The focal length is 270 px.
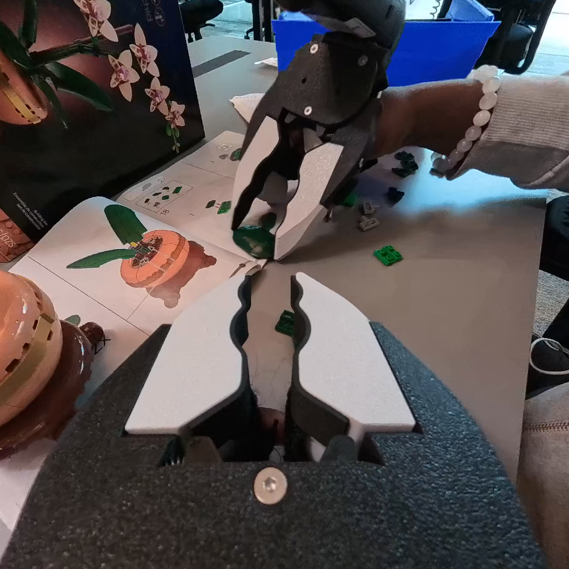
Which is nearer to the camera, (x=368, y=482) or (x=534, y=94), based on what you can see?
(x=368, y=482)

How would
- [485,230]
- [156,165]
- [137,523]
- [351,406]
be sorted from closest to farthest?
[137,523] → [351,406] → [485,230] → [156,165]

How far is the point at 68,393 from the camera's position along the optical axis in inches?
5.27

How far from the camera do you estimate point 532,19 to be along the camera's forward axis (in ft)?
5.522

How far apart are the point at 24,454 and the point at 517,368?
0.941ft

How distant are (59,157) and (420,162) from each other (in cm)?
36.4

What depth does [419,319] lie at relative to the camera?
19.6 cm

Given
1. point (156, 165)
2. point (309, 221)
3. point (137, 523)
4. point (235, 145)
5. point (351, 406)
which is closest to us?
point (137, 523)

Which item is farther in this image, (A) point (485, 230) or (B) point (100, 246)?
(A) point (485, 230)

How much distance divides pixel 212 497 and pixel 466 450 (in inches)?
2.07

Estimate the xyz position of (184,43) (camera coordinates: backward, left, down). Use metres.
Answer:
(-0.288, 0.104, -0.248)

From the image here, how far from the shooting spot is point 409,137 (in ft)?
0.813

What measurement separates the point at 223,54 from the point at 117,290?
25.97 inches

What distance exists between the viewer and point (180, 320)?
0.094 m

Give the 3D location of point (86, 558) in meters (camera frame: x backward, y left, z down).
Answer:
(-0.039, 0.030, 0.042)

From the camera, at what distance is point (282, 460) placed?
0.140 m

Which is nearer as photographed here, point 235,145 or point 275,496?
point 275,496

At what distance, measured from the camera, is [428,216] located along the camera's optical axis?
0.268 meters

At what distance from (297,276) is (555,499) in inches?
8.23

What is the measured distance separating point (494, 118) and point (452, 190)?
7.7 centimetres

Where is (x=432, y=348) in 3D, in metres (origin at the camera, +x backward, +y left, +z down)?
(-0.183, -0.096, 0.042)

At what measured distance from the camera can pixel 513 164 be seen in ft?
0.812

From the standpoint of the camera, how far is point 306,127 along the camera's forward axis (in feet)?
0.722
